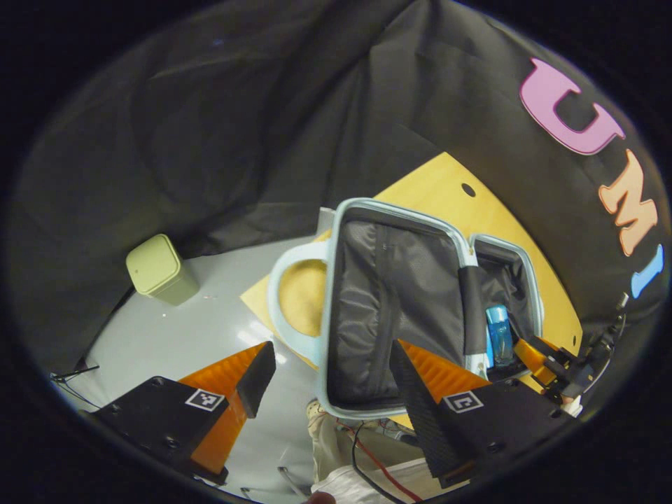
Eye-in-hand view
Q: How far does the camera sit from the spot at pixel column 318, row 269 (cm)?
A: 30.1 centimeters
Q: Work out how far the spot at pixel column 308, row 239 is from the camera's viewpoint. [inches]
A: 44.0 inches
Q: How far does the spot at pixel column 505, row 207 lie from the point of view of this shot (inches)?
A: 22.9 inches
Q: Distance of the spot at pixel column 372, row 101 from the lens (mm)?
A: 595 millimeters
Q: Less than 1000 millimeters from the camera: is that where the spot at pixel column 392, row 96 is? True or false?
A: true
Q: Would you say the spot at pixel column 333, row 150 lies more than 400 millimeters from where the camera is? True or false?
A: true
